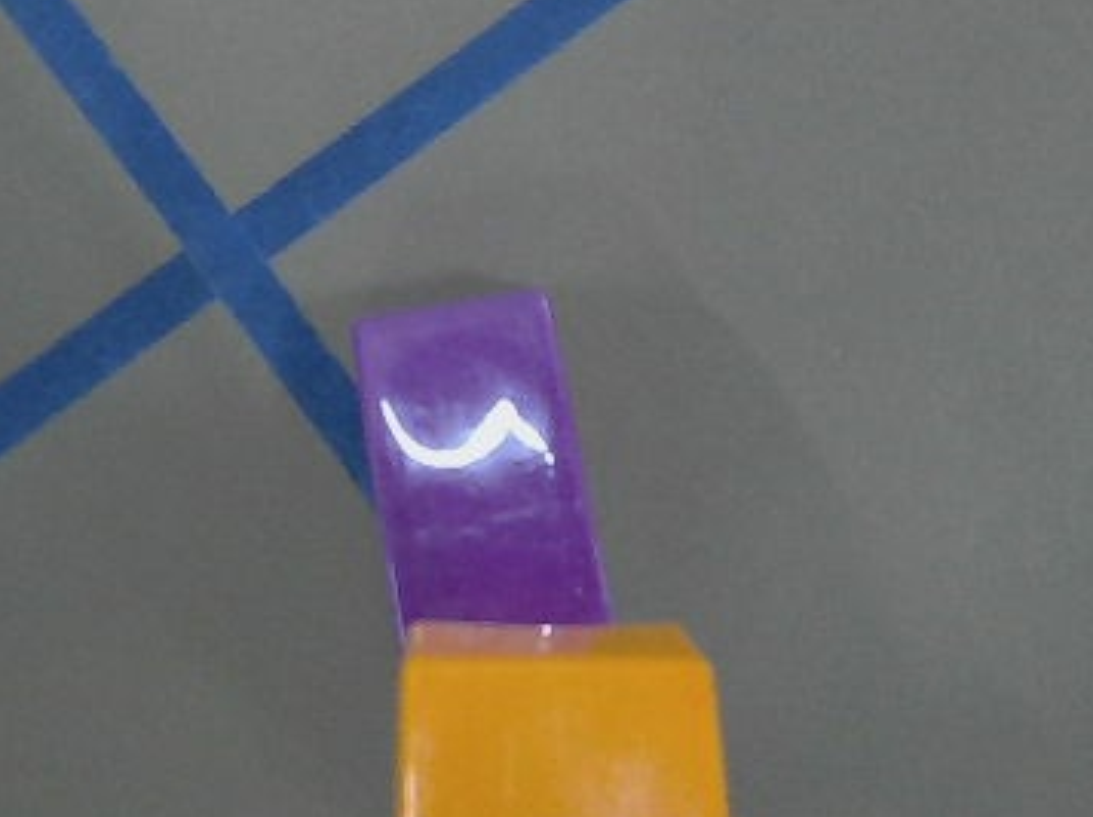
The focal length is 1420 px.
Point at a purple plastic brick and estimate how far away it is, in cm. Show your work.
Location: (466, 399)
Edge pixels: (373, 491), (581, 452)
Apparent span = √((581 - 373)² + (491 - 452)²) = 212 px
Real span ≈ 3.2 cm
Depth = focal length × real span / apparent span = 1420 × 3.2 / 212 = 21.4 cm
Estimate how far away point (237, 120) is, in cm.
23.9
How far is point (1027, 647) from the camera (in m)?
0.237
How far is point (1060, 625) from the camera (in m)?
0.237
